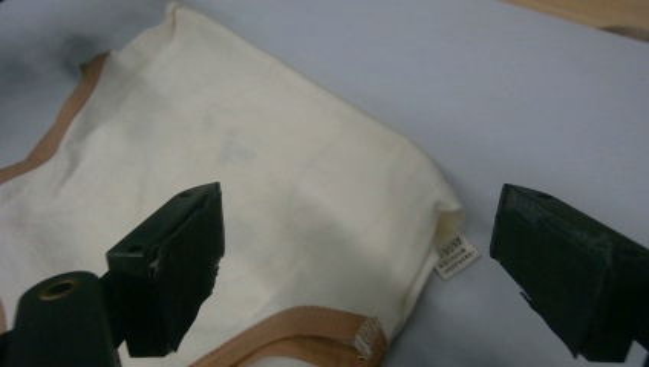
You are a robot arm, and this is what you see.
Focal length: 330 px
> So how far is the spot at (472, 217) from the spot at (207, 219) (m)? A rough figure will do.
0.11 m
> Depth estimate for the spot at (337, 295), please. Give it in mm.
141 mm
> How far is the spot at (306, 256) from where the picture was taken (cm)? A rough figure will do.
15 cm
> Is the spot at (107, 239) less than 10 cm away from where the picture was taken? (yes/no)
no
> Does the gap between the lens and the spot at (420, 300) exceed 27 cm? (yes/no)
no
